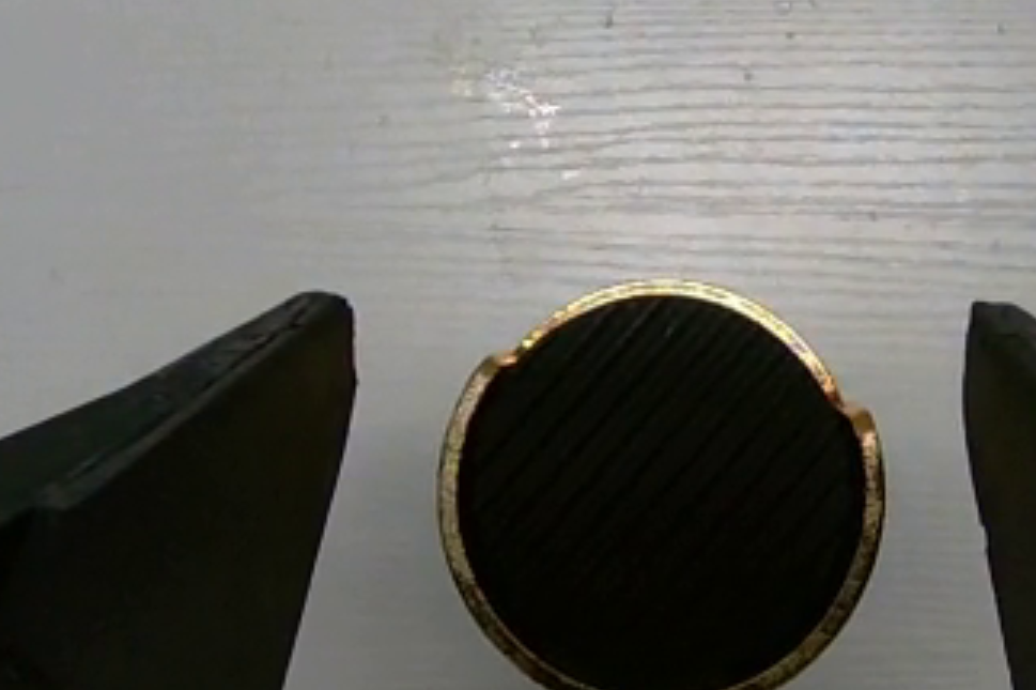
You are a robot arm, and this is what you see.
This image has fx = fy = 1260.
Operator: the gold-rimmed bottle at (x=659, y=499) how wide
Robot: 4.1 centimetres
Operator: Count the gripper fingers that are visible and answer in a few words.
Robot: Two gripper fingers
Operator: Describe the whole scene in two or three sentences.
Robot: A round black object with a shiny gold rim sits on a pale grey surface with a wood-grain pattern. Dark gripper fingers reach in from the left and right edges, with the object between them. A bright patch of glare shows on the surface near the top.
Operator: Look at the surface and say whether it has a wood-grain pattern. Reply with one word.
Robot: Yes
